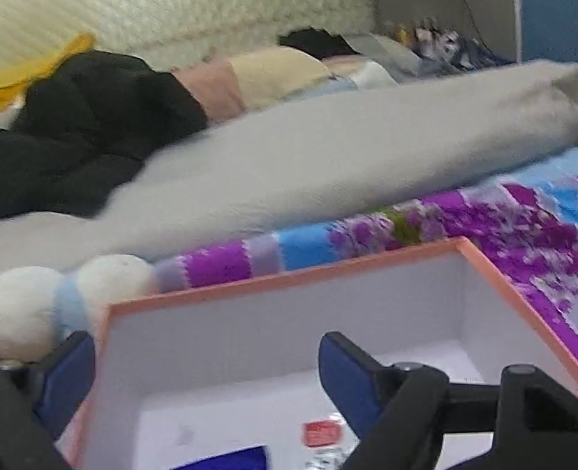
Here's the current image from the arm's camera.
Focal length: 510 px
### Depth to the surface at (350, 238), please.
Around 62.5 cm

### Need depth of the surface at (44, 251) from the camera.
Around 68.4 cm

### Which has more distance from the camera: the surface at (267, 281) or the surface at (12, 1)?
The surface at (12, 1)

